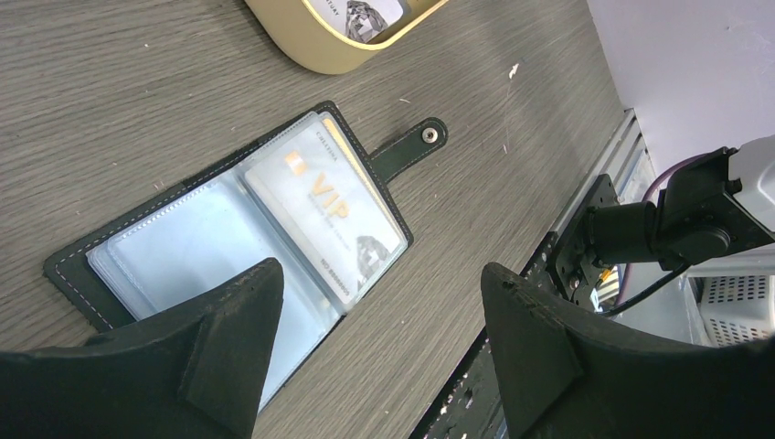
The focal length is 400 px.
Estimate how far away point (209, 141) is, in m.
0.185
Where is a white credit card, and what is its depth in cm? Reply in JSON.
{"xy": [308, 178], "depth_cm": 20.3}
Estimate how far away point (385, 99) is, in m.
0.264
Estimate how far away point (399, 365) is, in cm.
24.3
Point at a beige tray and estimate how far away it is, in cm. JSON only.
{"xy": [315, 46], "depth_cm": 19.7}
